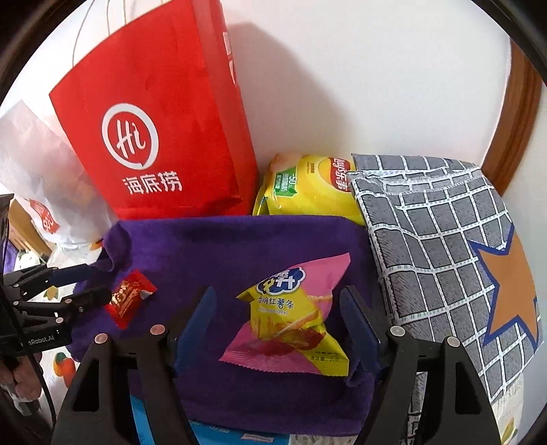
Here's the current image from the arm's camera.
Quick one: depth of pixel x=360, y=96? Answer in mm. 221mm
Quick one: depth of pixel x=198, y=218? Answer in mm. 239mm
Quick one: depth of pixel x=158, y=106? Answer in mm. 138mm
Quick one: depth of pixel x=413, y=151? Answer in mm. 273mm
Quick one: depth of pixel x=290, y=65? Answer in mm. 197mm
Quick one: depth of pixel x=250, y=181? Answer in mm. 260mm
